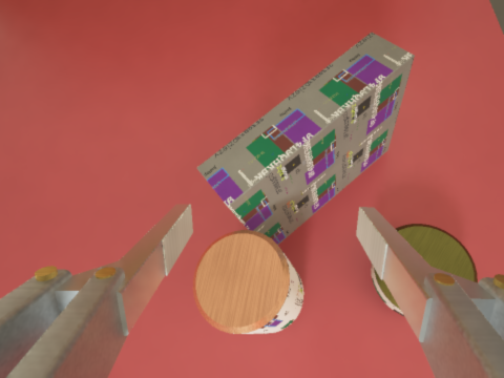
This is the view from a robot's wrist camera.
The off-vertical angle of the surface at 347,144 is 0°.
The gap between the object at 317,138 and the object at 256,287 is 0.6 cm.
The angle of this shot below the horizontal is 60°.
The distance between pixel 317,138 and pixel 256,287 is 11.8 cm.
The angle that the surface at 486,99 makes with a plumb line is 90°.
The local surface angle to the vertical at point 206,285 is 90°.
